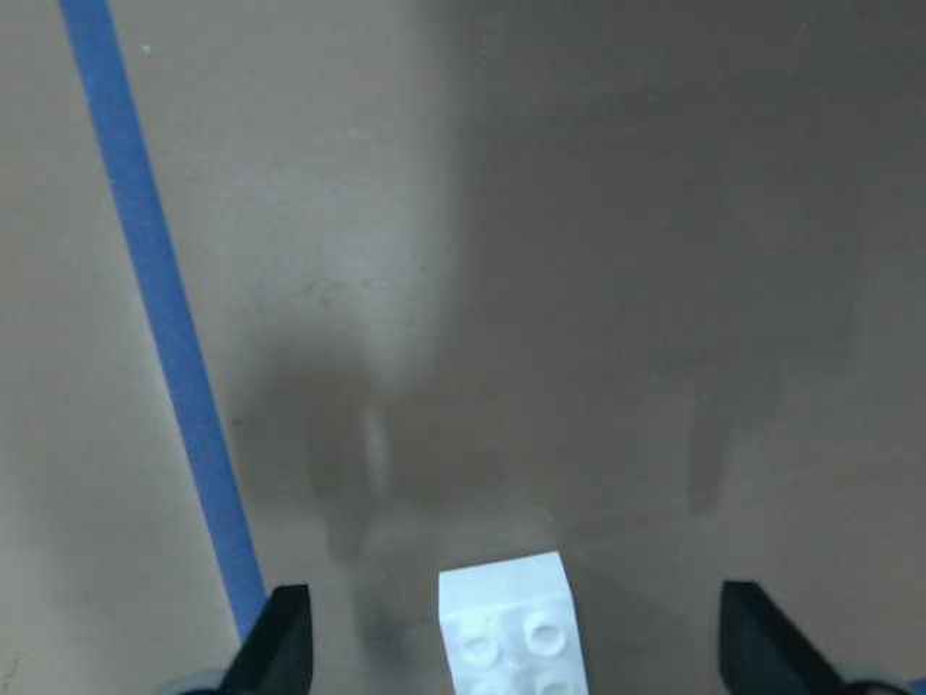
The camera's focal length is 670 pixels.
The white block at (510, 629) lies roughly 0.9 centimetres from the fingertips.
